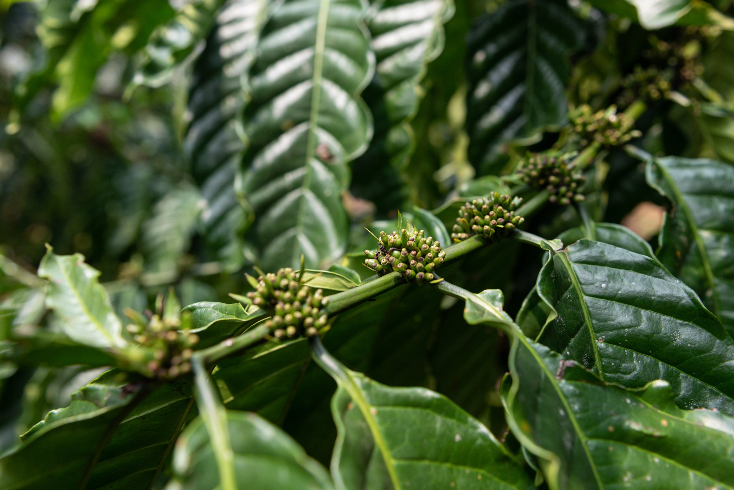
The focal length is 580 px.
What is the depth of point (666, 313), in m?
0.24
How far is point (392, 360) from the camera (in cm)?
32.8
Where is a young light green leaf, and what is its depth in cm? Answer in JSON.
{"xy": [80, 301], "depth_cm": 22.4}
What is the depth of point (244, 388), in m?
0.25
